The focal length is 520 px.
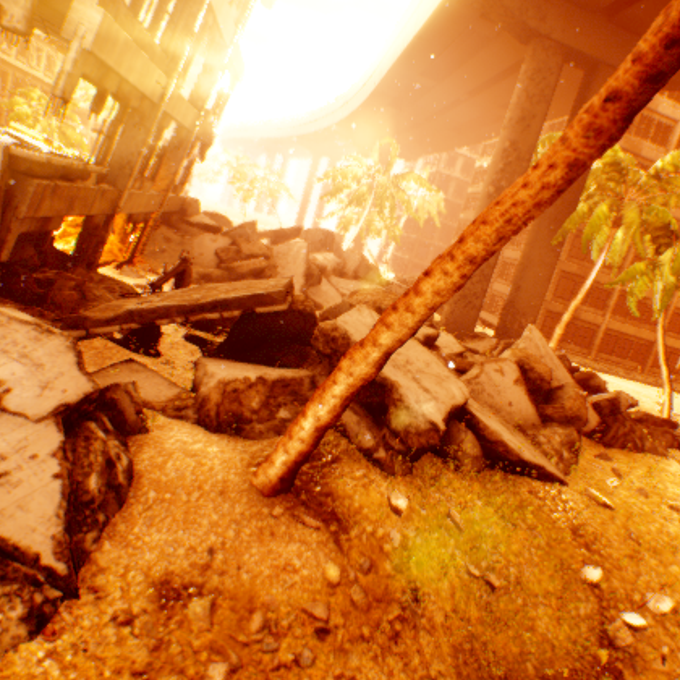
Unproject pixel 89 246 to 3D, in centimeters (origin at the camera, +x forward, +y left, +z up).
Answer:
(1402, 632, 239)

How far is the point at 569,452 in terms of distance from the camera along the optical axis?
1095 cm

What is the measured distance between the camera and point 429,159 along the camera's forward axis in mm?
74891

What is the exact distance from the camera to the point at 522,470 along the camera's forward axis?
9259 millimetres

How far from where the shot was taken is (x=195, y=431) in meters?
7.65

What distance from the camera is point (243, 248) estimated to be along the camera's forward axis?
20914mm

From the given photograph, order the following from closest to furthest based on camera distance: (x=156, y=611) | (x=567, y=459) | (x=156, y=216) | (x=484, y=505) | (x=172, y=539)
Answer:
(x=156, y=611), (x=172, y=539), (x=484, y=505), (x=567, y=459), (x=156, y=216)

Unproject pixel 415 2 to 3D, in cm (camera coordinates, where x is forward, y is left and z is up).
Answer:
(2961, -449, 1958)

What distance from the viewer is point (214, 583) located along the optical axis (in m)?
5.87

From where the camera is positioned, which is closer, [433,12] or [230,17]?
[230,17]

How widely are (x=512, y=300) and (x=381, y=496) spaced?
1856 cm

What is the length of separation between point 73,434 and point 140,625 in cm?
221

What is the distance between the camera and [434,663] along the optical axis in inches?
238

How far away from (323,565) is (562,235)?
69.2 feet

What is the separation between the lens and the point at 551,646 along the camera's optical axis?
664 cm

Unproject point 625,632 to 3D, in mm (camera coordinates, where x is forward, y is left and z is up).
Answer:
(6976, -4063, -4137)

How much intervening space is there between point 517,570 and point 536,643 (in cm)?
93

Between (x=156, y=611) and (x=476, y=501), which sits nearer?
(x=156, y=611)

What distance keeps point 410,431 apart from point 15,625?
16.7 feet

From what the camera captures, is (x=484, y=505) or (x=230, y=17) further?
(x=230, y=17)

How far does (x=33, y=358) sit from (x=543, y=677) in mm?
7311

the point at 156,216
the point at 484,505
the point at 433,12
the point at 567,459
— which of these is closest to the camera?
the point at 484,505

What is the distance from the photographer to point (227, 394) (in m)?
8.17
